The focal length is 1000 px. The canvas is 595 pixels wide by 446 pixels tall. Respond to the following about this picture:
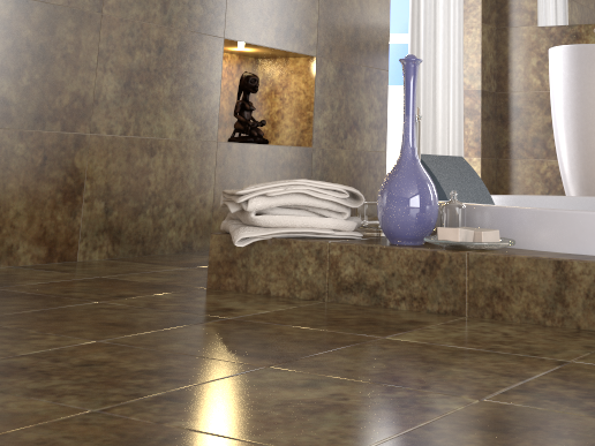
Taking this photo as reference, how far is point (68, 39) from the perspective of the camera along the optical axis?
2931mm

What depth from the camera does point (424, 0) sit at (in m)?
4.63

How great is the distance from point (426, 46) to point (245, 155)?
1373 millimetres

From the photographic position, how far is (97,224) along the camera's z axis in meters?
3.11

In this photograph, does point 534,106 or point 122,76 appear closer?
point 122,76

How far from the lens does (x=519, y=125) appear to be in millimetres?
5399

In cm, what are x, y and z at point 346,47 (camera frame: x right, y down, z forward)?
(20, -71, 417)

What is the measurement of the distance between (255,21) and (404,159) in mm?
1573

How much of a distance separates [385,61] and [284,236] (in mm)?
2224

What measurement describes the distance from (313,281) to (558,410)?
105 centimetres

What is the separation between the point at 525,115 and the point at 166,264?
290 centimetres

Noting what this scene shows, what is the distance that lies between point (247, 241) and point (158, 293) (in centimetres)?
22

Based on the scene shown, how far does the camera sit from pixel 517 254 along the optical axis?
2.08m

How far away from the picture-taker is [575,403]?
1354mm

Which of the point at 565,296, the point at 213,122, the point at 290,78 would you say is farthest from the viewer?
the point at 290,78

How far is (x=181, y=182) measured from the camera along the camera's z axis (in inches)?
134

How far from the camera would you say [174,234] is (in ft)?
11.1

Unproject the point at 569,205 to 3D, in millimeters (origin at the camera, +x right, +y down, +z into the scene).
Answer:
(938, -50, 3533)

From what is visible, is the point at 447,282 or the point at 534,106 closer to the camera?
the point at 447,282

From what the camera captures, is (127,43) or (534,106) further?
(534,106)

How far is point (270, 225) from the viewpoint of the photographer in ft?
7.78

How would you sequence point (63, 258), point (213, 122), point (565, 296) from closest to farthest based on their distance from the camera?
point (565, 296) → point (63, 258) → point (213, 122)

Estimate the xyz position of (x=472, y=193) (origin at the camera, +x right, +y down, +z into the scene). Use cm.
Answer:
(55, -9, 324)
